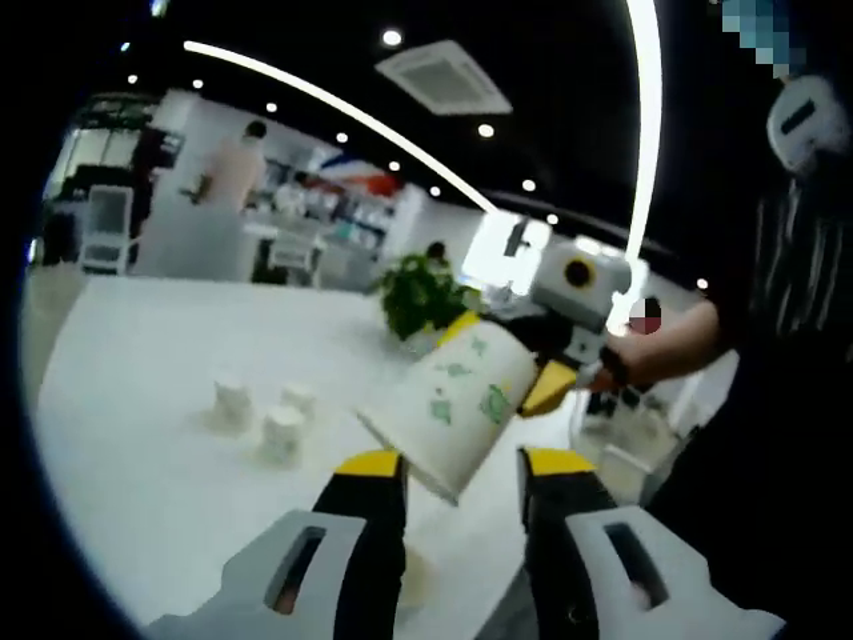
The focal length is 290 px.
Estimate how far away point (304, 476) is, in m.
0.317
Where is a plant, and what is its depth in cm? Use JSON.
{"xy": [421, 296], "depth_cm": 76.4}
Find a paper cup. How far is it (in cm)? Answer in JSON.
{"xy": [443, 416], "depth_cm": 12.1}
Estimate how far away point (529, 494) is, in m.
0.074
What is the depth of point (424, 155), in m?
3.942
